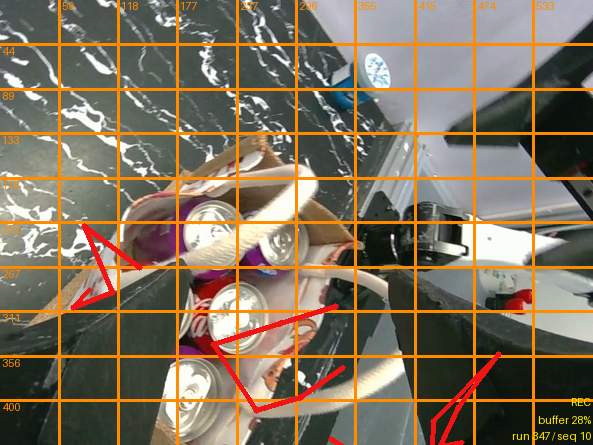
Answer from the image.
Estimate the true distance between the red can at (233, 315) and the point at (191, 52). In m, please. The distance separating the red can at (233, 315) and the point at (191, 52) is roughly 0.314m.
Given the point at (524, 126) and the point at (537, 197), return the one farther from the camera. Checking the point at (524, 126) against the point at (537, 197), the farther from the camera turns out to be the point at (537, 197).
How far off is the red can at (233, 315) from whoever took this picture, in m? The distance between the lens and the red can at (233, 315) is 0.275m.
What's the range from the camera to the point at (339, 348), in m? The estimated depth of the point at (339, 348) from the camera is 0.505m.
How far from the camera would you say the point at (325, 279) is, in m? The point at (325, 279) lies at roughly 0.292m from the camera.
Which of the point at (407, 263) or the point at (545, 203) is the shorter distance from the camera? Weighing the point at (407, 263) against the point at (545, 203) for camera distance, the nearer is the point at (407, 263).
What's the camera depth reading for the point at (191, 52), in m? The z-distance from the camera to the point at (191, 52) is 0.420m.
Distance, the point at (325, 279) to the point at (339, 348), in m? The Euclidean distance from the point at (325, 279) to the point at (339, 348) measures 0.252m.
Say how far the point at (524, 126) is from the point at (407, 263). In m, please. From the point at (524, 126) to the point at (407, 263) it is 0.272m.
